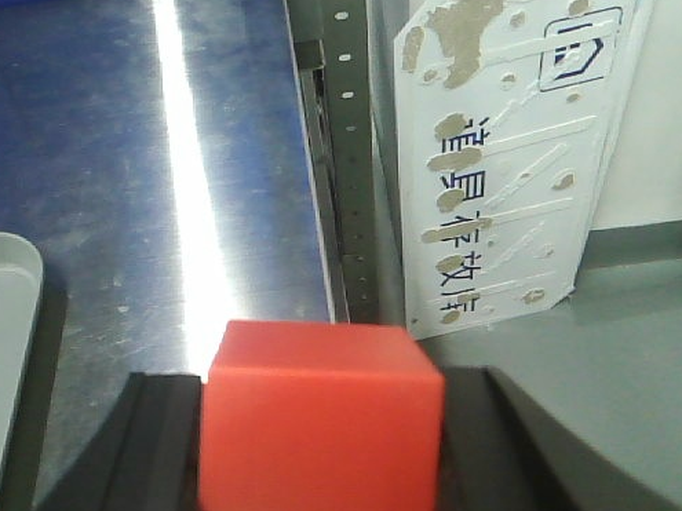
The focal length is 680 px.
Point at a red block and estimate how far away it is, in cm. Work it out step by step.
Pixel: (323, 413)
Opposite edges: (202, 451), (437, 459)
Size in pixels = sqrt((437 - 202)^2 + (459 - 451)^2) = 235 px
Physical size ≈ 3.2 cm
Distance from the camera = focal length * physical size / size in pixels = 680 * 3.2 / 235 = 9.3 cm
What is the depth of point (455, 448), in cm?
9.3
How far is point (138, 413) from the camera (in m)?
0.10
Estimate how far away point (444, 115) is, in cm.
86.2
